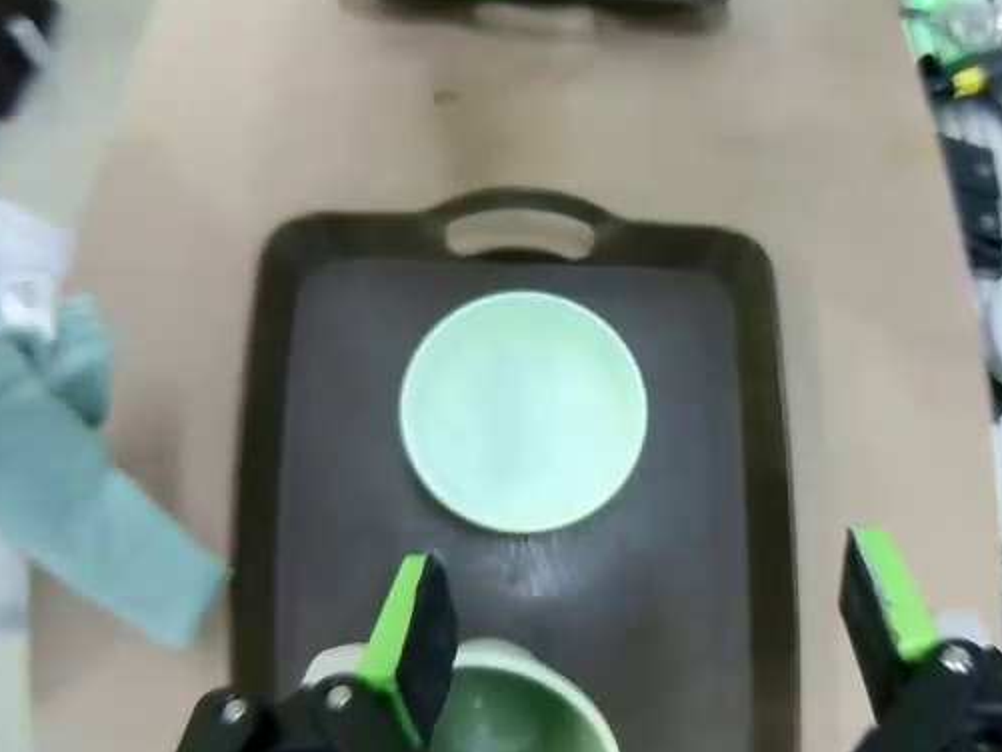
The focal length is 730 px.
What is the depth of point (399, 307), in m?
0.40
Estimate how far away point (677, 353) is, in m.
0.41
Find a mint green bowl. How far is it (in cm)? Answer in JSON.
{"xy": [525, 413], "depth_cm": 33.6}
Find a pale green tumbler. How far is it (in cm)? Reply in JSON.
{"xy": [517, 731], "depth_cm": 32.6}
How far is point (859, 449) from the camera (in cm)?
40.8
